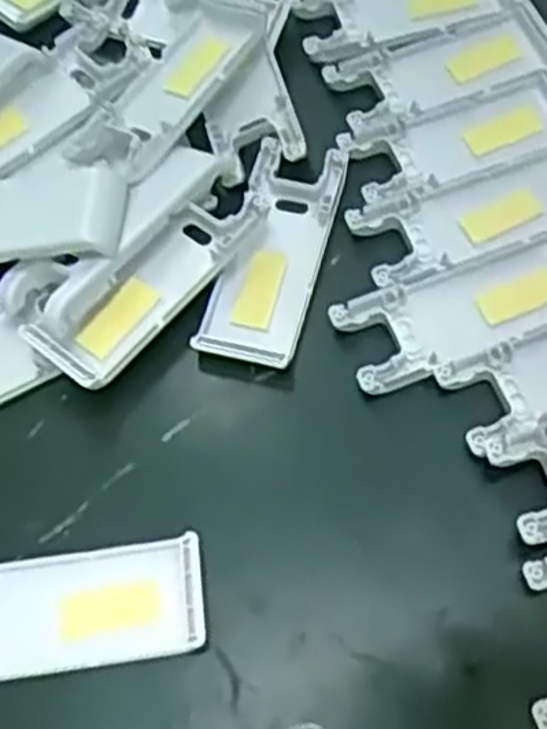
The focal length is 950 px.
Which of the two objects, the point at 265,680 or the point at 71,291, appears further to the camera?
the point at 71,291

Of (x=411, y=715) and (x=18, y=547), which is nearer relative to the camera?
(x=411, y=715)

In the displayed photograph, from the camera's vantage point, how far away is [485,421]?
358mm

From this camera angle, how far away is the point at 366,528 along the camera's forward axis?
351 millimetres

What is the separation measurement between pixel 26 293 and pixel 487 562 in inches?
8.02

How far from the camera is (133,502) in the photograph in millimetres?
361

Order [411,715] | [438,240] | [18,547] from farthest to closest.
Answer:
[438,240] → [18,547] → [411,715]

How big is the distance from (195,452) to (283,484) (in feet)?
0.12

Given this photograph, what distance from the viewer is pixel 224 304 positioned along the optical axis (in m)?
0.39

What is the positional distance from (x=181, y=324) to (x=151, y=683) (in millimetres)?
132

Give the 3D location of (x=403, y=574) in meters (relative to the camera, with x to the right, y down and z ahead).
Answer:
(0.047, 0.076, 0.342)

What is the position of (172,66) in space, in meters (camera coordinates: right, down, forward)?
(-0.045, -0.133, 0.420)

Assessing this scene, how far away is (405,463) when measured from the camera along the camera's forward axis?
0.36 meters

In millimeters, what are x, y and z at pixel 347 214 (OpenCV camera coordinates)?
(31, -63, 395)

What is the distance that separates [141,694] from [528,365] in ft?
0.61

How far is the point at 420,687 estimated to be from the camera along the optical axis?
0.33 metres

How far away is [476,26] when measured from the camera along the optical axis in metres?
0.44

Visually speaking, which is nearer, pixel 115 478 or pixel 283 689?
pixel 283 689

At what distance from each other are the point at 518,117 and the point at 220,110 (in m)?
0.14

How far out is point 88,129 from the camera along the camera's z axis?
0.41m

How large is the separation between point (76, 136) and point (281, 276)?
0.357 ft

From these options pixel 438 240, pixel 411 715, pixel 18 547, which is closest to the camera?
pixel 411 715

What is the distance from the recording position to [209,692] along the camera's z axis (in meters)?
0.33
